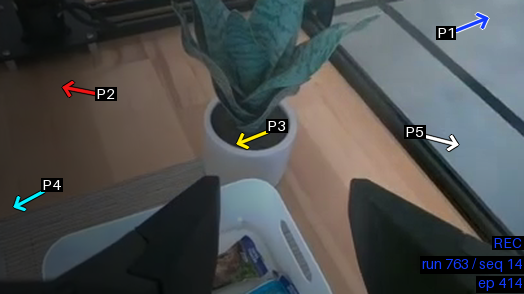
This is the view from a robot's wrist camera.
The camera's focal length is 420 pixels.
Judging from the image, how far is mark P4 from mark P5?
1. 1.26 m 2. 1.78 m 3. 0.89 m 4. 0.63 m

2. 1.78 m

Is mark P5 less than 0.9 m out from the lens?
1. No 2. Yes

1. No

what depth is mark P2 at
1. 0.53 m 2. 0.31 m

1. 0.53 m

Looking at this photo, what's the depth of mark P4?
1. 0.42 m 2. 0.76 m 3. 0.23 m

1. 0.42 m

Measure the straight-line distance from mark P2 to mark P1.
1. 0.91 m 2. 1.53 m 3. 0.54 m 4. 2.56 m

4. 2.56 m

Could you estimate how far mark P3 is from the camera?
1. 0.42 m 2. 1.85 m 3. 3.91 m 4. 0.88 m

1. 0.42 m

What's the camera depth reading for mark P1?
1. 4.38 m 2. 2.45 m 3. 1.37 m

2. 2.45 m

